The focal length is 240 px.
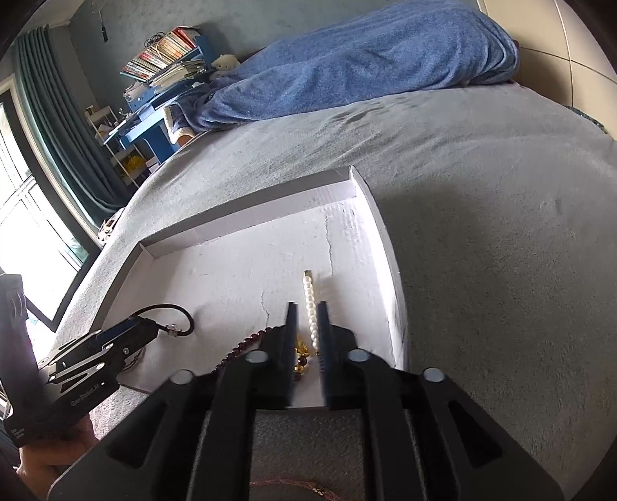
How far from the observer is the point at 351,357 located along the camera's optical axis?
0.249ft

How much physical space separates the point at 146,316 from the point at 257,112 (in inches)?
30.92

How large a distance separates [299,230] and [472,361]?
0.578 feet

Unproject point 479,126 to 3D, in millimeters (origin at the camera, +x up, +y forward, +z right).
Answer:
(207, 287, 286)

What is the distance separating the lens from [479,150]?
9.36 inches

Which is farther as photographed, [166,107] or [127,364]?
[166,107]

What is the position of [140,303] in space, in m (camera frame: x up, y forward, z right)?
(-0.063, 0.231, -0.199)

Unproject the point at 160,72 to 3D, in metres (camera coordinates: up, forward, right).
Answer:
(1.203, 1.056, -0.990)

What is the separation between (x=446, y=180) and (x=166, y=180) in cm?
64.5

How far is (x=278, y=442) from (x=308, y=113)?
792mm

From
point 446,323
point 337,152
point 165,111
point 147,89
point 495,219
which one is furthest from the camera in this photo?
point 147,89

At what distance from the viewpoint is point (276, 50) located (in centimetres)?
78.9

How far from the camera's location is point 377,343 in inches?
5.00

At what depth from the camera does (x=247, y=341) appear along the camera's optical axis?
15.1 cm

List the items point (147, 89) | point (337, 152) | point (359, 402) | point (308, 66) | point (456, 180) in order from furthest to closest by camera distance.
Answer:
point (147, 89), point (308, 66), point (337, 152), point (456, 180), point (359, 402)

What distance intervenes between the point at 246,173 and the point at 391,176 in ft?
0.82

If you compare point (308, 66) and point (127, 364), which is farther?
point (308, 66)

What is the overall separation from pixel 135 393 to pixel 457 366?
0.25m

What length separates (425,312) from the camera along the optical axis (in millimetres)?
132

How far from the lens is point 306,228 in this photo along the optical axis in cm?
22.0

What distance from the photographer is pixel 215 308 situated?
189 millimetres

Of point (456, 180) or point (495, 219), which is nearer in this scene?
point (495, 219)

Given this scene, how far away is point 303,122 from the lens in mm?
546
